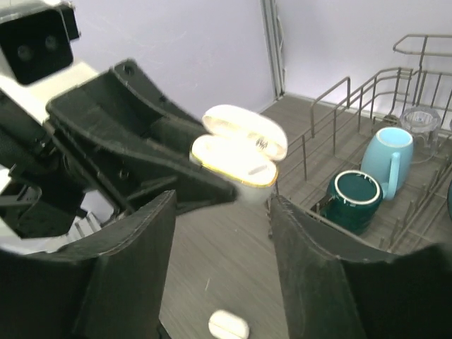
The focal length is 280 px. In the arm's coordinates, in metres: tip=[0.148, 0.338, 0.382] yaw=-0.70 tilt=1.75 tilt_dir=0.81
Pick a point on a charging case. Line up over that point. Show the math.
Charging case: at (242, 147)
Going straight down, the gripper lands at: (221, 202)
Error right in the image: about 0.017 m
Error up in the image: about 0.021 m
Image right, in the arm's axes = (cos(yaw), sin(yaw)) = (cos(-0.70), sin(-0.70)) = (0.765, -0.644)
Image up, in the arm's axes = (-sin(yaw), cos(yaw)) = (0.644, 0.765)
Move = error right * image right + error up * image up = 0.017 * (0.765, -0.644) + 0.021 * (0.644, 0.765) = (0.027, 0.005) m
Target = tip + move = (0.148, 0.338) + (0.027, 0.005) = (0.175, 0.343) m
Distance to move = sqrt(0.027^2 + 0.005^2) = 0.027 m
Already lined up (within 0.02 m)? 0.027 >= 0.02, so no
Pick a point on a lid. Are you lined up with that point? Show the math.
Lid: at (229, 121)
Going straight down, the gripper lands at: (221, 202)
Error right in the image: about 0.013 m
Error up in the image: about 0.030 m
Image right, in the arm's axes = (cos(yaw), sin(yaw)) = (cos(-0.70), sin(-0.70)) = (0.765, -0.644)
Image up, in the arm's axes = (-sin(yaw), cos(yaw)) = (0.644, 0.765)
Move = error right * image right + error up * image up = 0.013 * (0.765, -0.644) + 0.030 * (0.644, 0.765) = (0.029, 0.015) m
Target = tip + move = (0.148, 0.338) + (0.029, 0.015) = (0.177, 0.353) m
Distance to move = sqrt(0.029^2 + 0.015^2) = 0.033 m
Lined up (within 0.02 m)? 0.033 >= 0.02, so no
